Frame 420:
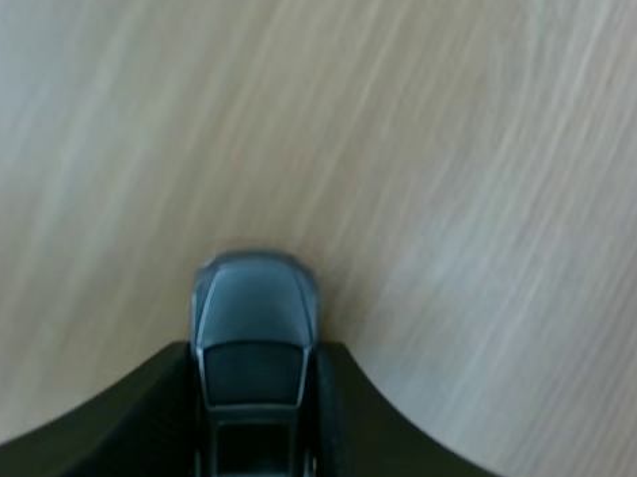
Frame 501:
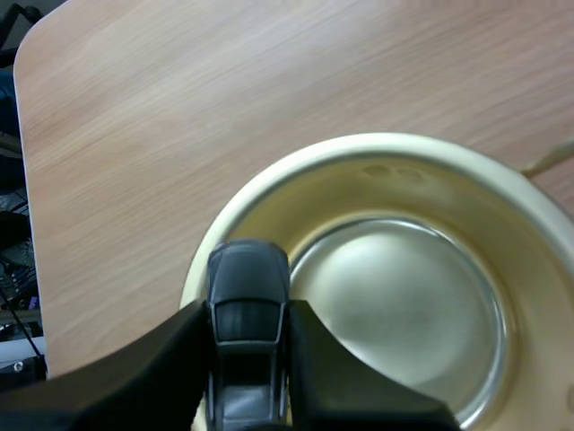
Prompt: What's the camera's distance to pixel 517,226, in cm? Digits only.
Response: 12.4

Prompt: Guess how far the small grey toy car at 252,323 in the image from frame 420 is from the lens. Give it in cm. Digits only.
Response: 10.6

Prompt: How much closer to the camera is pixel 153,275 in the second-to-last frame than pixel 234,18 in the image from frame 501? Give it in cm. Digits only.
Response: 11.4

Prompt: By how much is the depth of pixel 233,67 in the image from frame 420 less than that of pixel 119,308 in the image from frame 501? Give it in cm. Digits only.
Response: 13.8

